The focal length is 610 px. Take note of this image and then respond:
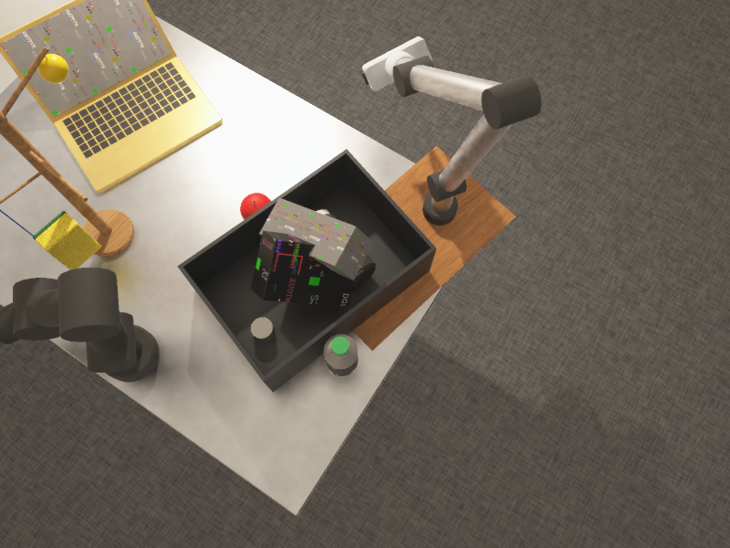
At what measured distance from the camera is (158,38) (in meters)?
1.327

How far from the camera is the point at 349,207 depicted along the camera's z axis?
4.100 ft

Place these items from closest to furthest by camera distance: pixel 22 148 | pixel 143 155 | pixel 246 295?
pixel 22 148
pixel 246 295
pixel 143 155

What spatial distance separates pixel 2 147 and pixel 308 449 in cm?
90.7

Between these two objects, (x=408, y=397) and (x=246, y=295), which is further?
(x=408, y=397)

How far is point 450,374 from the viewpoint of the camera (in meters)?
1.757

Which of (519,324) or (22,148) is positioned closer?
(22,148)

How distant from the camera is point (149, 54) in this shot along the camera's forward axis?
1.333 m

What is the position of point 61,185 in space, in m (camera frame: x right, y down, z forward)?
(-0.505, -0.147, 1.022)

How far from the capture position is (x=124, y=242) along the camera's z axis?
1212 millimetres

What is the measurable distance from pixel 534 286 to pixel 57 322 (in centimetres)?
134.4

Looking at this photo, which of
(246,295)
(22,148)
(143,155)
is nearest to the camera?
(22,148)

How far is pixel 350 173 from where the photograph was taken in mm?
1209

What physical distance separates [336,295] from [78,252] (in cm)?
48.2

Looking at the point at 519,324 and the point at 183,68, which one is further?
the point at 519,324

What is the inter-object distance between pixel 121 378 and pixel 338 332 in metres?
0.400

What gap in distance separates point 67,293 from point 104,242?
398mm

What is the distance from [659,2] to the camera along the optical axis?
7.241 feet

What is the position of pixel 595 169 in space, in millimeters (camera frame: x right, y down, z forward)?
(744, -337, 1980)

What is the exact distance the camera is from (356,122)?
2032mm

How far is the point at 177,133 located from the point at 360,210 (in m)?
0.426

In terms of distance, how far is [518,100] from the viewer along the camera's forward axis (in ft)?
2.462

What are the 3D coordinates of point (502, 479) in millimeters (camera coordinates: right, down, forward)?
(372, 555, 1663)
